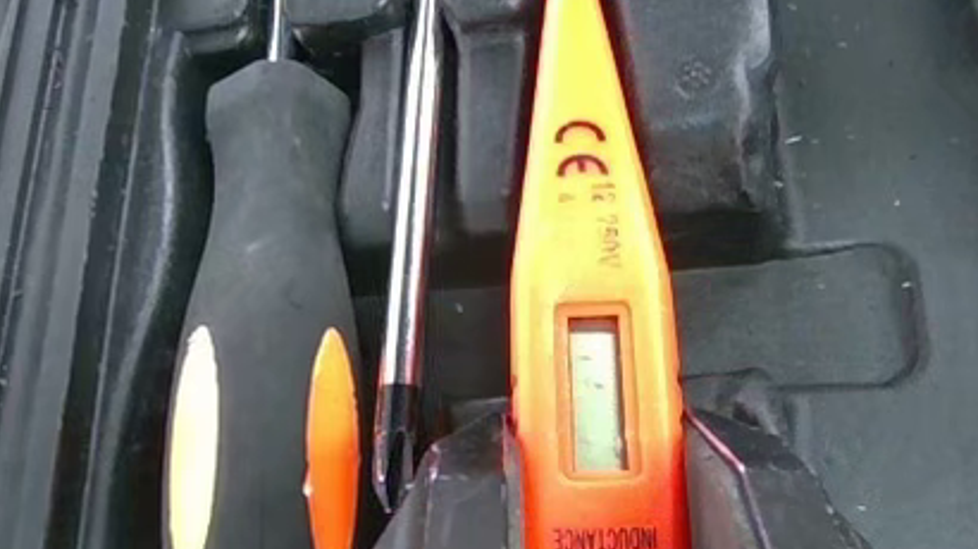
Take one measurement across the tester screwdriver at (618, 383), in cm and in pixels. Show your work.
Real size: about 1.6 cm
Edge pixels: (514, 387), (679, 381)
Apparent size = sqrt((679 - 514)^2 + (387 - 381)^2) = 165 px
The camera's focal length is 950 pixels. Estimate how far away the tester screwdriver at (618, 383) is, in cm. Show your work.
Distance from the camera = focal length * real size / apparent size = 950 * 1.6 / 165 = 9.2 cm
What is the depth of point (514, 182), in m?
0.12
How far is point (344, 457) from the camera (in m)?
0.11
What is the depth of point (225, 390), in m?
0.11
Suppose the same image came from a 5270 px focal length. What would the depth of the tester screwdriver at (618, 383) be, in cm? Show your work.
Distance from the camera = focal length * real size / apparent size = 5270 * 1.6 / 165 = 51.1 cm
